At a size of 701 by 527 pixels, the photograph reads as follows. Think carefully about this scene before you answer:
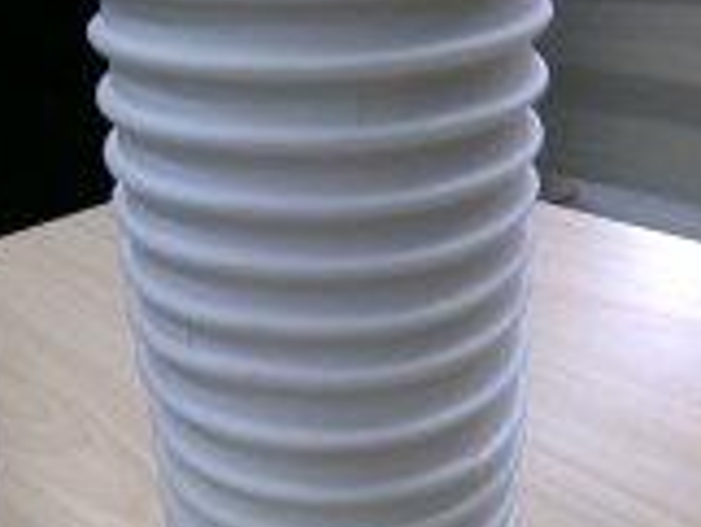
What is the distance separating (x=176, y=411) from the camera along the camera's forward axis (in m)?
0.195

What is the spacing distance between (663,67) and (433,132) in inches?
65.76

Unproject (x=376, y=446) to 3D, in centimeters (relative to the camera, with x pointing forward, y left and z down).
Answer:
(18.3, -0.5, 3.5)

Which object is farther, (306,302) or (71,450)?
(71,450)

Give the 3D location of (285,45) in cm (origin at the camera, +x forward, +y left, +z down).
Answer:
(15.4, 1.1, -3.5)

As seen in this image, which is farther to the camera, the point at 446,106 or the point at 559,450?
the point at 559,450

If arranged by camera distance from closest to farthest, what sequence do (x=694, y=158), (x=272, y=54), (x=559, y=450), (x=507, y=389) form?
(x=272, y=54) < (x=507, y=389) < (x=559, y=450) < (x=694, y=158)

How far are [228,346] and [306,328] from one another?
1.7cm

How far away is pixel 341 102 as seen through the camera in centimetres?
15.8

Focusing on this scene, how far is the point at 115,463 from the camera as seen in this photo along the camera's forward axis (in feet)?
1.184

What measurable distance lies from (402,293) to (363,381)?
0.71 inches

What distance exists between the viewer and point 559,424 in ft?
1.254

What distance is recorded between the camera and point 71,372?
425 mm

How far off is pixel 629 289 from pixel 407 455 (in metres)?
0.331

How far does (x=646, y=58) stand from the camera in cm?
173.1

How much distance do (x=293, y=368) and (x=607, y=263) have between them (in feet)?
1.240

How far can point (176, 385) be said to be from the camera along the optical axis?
0.638 ft

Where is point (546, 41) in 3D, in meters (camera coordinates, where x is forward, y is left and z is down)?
(1.852, -0.366, -0.419)

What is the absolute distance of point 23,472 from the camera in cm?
35.5

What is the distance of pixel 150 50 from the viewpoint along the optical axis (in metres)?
0.164

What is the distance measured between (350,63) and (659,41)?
1.675 meters

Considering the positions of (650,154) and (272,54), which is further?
(650,154)

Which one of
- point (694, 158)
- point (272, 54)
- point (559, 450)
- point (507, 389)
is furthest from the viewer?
point (694, 158)
